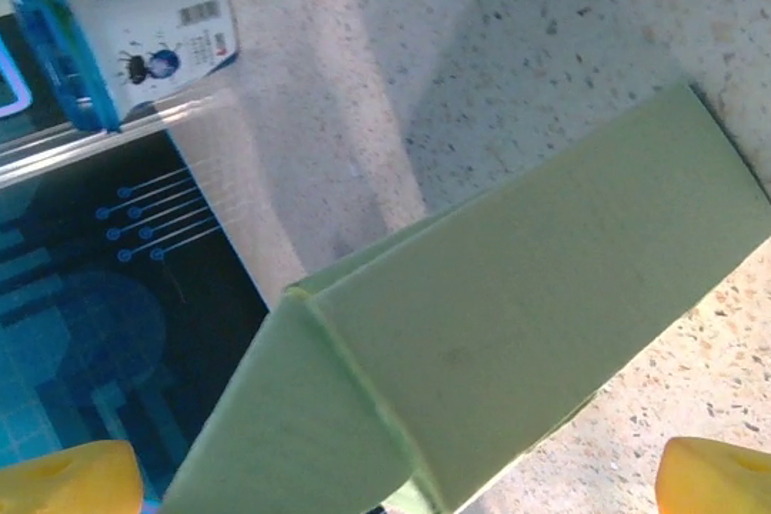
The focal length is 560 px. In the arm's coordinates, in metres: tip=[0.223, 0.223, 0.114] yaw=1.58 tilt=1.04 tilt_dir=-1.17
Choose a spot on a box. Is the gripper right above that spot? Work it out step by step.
Box: pixel (531, 300)
Spot straight below the gripper: (397, 470)
Error right in the image ~ -0.007 m (measured in the arm's xy plane; from this camera angle, the point appears right of the landing spot)
Error up in the image ~ 0.016 m
Image right, in the arm's axes = (cos(yaw), sin(yaw)) = (cos(1.58), sin(1.58)) = (-0.009, 1.000)
Image up, in the arm's axes = (-sin(yaw), cos(yaw)) = (-1.000, -0.009)
Move = error right * image right + error up * image up = -0.007 * (-0.009, 1.000) + 0.016 * (-1.000, -0.009) = (-0.016, -0.007) m
Target = tip + move = (0.223, 0.223) + (-0.016, -0.007) = (0.207, 0.216) m
Length of the move = sqrt((-0.016)**2 + (-0.007)**2) = 0.017 m
Lined up (within 0.02 m)? 0.017 < 0.02, so yes
